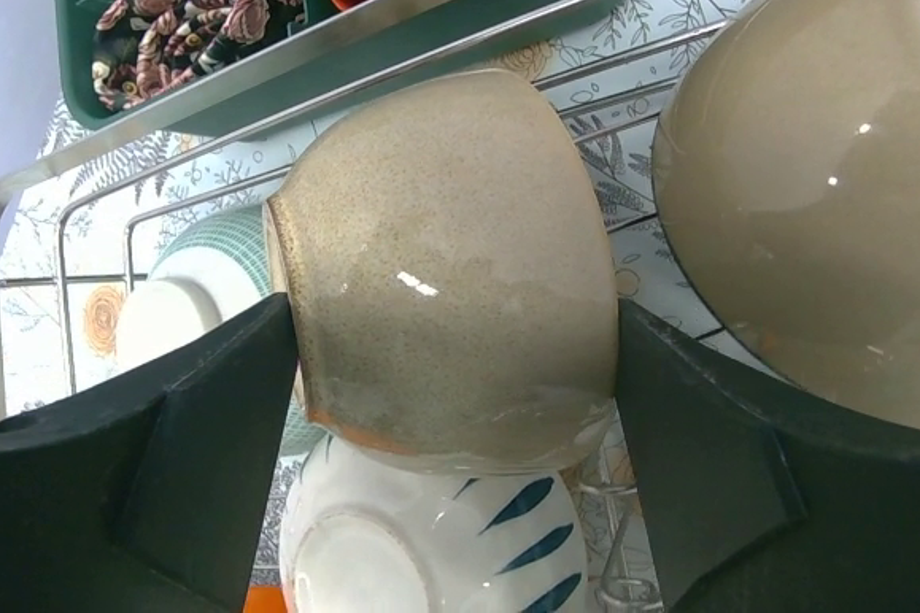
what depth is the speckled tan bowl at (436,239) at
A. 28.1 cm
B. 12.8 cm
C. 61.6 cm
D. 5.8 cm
B

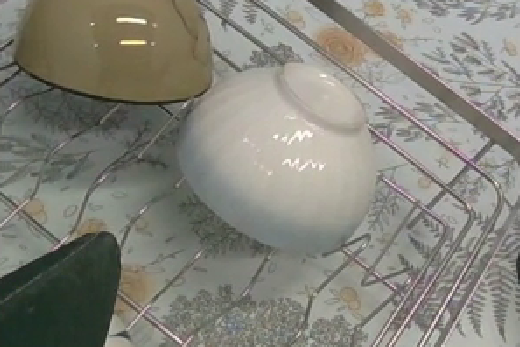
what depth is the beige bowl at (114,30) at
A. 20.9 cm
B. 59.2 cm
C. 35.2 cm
C

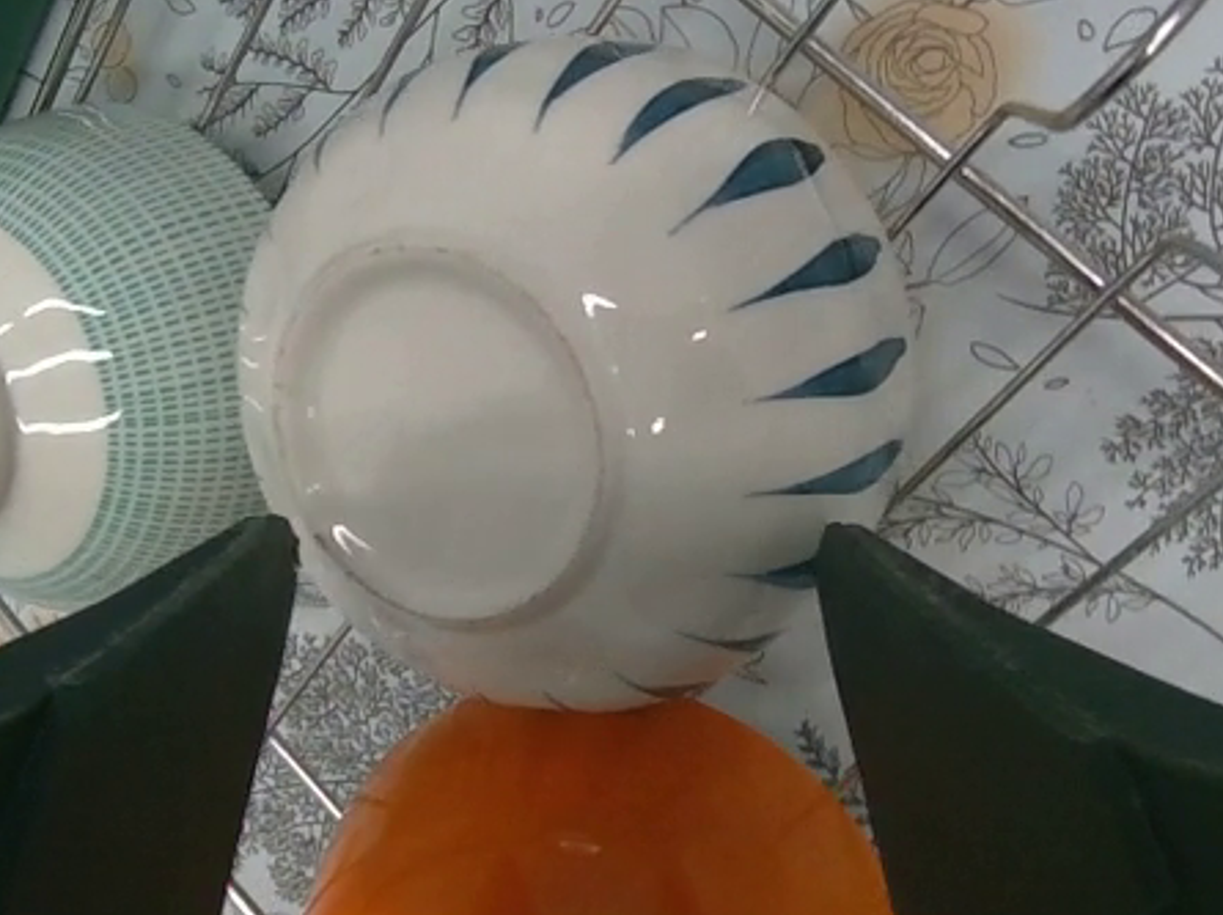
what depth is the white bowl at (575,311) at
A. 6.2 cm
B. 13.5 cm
B

